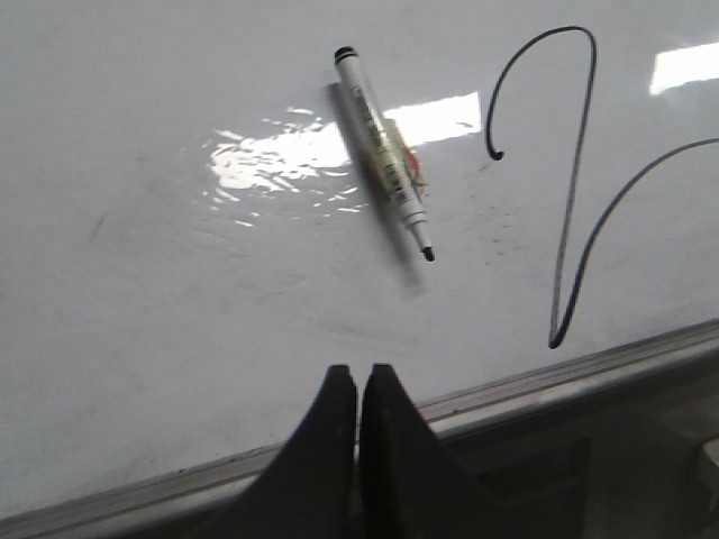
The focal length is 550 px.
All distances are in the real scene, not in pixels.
distance from the spot at pixel (618,79) to the spot at pixel (684,335): 16.8 cm
the spot at pixel (606,162) z-depth: 34.0 cm
the spot at pixel (618,79) compared to the spot at pixel (171,231), nearer: the spot at pixel (171,231)
camera range to the spot at pixel (684,335): 31.0 cm
